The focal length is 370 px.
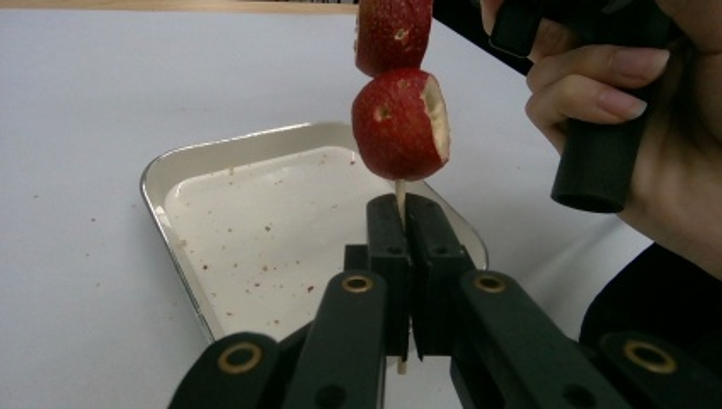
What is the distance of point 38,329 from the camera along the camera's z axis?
5.64 inches

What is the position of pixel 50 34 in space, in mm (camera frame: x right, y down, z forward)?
(-248, -135, 292)

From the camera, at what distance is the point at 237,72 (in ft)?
1.048

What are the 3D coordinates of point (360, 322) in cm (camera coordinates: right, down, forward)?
(0.0, 1.9, 6.0)

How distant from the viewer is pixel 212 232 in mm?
191

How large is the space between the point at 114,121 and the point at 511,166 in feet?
0.980

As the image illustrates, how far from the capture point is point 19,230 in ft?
0.560

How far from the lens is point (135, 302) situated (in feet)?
0.523

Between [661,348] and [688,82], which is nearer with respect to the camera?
[661,348]

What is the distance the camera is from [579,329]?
204mm

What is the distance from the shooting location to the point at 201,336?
155 mm

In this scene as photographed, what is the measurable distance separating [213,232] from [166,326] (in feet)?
0.171

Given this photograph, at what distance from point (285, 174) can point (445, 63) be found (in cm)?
30.2

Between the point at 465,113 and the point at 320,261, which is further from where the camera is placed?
the point at 465,113

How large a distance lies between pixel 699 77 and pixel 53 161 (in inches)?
11.78

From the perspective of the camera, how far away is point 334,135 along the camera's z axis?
0.266 metres

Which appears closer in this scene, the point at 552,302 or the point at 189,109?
the point at 552,302

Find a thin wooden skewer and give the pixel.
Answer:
[401,198]
